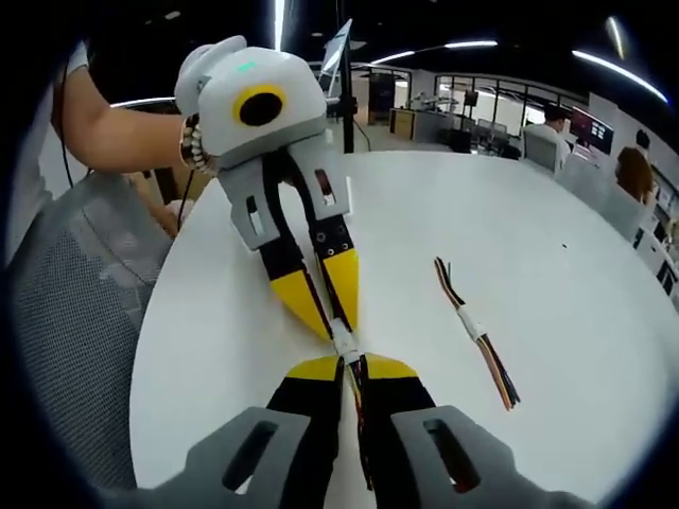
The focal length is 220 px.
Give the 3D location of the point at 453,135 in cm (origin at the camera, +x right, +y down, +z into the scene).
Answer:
(223.0, -260.7, 386.3)

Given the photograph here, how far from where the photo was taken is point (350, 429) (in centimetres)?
10.7

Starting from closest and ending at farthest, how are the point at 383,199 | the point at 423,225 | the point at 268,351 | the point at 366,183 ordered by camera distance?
the point at 268,351, the point at 423,225, the point at 383,199, the point at 366,183

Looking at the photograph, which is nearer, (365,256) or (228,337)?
(228,337)

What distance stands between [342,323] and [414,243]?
0.480 feet

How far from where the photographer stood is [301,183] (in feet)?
0.462

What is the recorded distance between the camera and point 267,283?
20.2 cm

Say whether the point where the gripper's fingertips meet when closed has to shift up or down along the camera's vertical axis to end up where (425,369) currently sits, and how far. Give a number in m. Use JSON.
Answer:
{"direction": "down", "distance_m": 0.022}

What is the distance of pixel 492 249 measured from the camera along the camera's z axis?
0.238 meters

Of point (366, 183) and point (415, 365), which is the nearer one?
point (415, 365)

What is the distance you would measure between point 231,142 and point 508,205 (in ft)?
1.467

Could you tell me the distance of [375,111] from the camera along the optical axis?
493.2cm

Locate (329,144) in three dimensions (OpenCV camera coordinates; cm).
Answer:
(-1.2, -7.4, 13.3)

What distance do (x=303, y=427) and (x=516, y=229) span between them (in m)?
0.367

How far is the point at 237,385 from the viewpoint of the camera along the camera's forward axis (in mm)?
125

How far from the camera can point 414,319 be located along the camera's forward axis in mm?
169

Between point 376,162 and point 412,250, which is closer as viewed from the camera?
point 412,250

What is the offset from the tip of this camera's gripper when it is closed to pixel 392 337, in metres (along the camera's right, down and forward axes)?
(0.021, 0.004, 0.030)

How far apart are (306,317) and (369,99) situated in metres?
6.252

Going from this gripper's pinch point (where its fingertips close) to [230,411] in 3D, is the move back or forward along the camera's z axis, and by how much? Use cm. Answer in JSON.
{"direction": "back", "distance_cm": 1.8}

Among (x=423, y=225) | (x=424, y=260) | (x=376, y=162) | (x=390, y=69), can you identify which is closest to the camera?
(x=424, y=260)

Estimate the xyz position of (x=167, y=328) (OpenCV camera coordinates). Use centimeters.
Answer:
(-17.2, 6.7, 15.4)

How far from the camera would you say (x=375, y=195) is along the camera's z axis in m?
0.344

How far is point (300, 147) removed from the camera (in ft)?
0.426

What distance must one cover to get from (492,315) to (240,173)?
0.753 feet

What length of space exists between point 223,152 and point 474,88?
666.6 cm

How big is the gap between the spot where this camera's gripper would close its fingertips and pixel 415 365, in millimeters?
42
